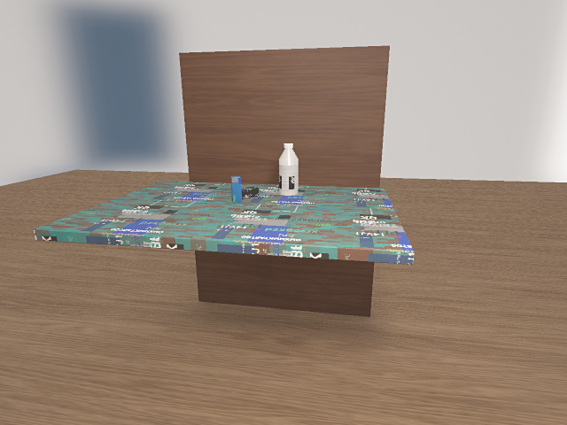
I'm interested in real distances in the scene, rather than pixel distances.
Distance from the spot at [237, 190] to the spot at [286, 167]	19.0 cm
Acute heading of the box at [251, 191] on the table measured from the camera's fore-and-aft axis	46 deg
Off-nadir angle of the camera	74 deg
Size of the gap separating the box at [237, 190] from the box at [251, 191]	1.4 cm
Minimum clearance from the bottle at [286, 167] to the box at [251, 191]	7.6 cm
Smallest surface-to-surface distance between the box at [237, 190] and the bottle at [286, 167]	15.4 cm
